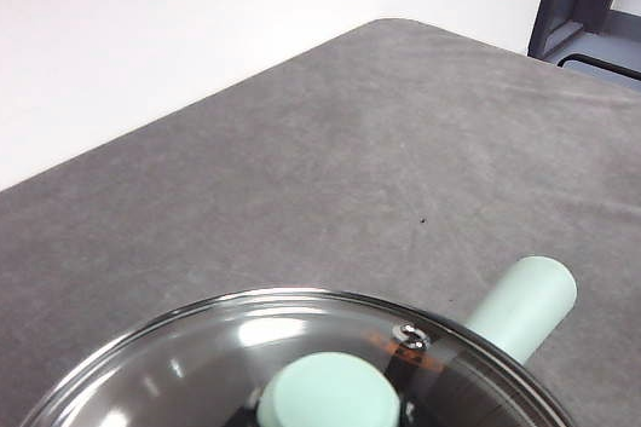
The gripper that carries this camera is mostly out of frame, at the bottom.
Question: With respect to the gripper, is the lid located on the left or on the right?
Answer: left

Question: How far ahead of your fingertips is the lid, counting only the way the gripper faces? I need it in centimetres.
Answer: 3.5 centimeters

